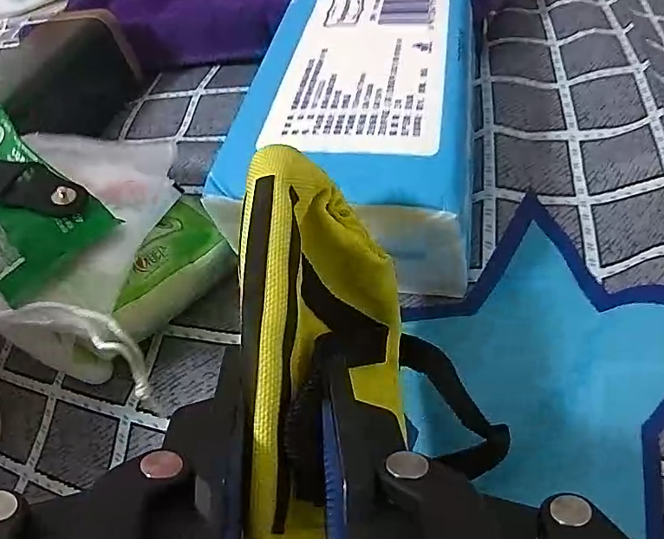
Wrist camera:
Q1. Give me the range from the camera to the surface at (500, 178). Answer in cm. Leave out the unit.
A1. 22

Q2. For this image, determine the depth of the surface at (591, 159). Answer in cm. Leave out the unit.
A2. 22

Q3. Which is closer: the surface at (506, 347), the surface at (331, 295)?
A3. surface at (331, 295)

